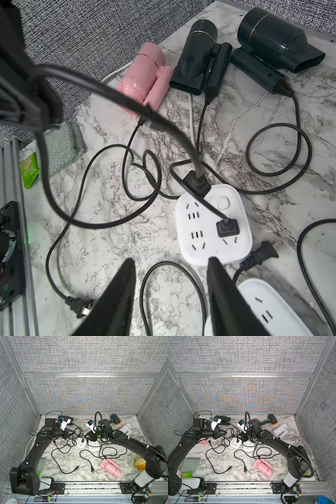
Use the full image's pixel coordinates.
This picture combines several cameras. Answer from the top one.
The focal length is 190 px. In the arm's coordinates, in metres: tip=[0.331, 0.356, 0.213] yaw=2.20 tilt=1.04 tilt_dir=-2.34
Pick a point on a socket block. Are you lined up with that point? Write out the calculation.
Socket block: pixel (212, 241)
Going straight down, the gripper lands at: (213, 281)
Gap right in the image ≈ 0.006 m
Gap up in the image ≈ 0.042 m
Image right, in the arm's axes = (cos(yaw), sin(yaw)) = (cos(2.20), sin(2.20)) = (-0.589, 0.808)
Image up, in the arm's axes = (-sin(yaw), cos(yaw)) = (-0.808, -0.589)
Move = gap right · image right + gap up · image up = 0.006 · (-0.589, 0.808) + 0.042 · (-0.808, -0.589) = (-0.037, -0.020) m
Target = tip + move = (0.331, 0.356) + (-0.037, -0.020) = (0.294, 0.336) m
Distance to move = √((-0.037)² + (-0.020)²) = 0.042 m
Lined up (within 0.02 m)? 0.042 ≥ 0.02, so no
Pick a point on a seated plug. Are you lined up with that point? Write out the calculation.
Seated plug: pixel (227, 227)
Going straight down, the gripper lands at: (213, 281)
Gap right in the image ≈ 0.028 m
Gap up in the image ≈ 0.055 m
Image right, in the arm's axes = (cos(yaw), sin(yaw)) = (cos(2.20), sin(2.20)) = (-0.589, 0.808)
Image up, in the arm's axes = (-sin(yaw), cos(yaw)) = (-0.808, -0.589)
Move = gap right · image right + gap up · image up = 0.028 · (-0.589, 0.808) + 0.055 · (-0.808, -0.589) = (-0.061, -0.010) m
Target = tip + move = (0.331, 0.356) + (-0.061, -0.010) = (0.270, 0.346) m
Distance to move = √((-0.061)² + (-0.010)²) = 0.062 m
Lined up (within 0.02 m)? 0.062 ≥ 0.02, so no
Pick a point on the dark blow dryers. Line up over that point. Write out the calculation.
Dark blow dryers: pixel (197, 49)
Going straight down, the gripper lands at: (213, 281)
Gap right in the image ≈ 0.018 m, ignoring height (the point only appears left of the landing spot because of the viewpoint)
Gap up in the image ≈ 0.387 m
Image right, in the arm's axes = (cos(yaw), sin(yaw)) = (cos(2.20), sin(2.20)) = (-0.589, 0.808)
Image up, in the arm's axes = (-sin(yaw), cos(yaw)) = (-0.808, -0.589)
Move = gap right · image right + gap up · image up = 0.018 · (-0.589, 0.808) + 0.387 · (-0.808, -0.589) = (-0.323, -0.213) m
Target = tip + move = (0.331, 0.356) + (-0.323, -0.213) = (0.008, 0.143) m
Distance to move = √((-0.323)² + (-0.213)²) = 0.387 m
Lined up to begin with (within 0.02 m)? 0.387 ≥ 0.02, so no
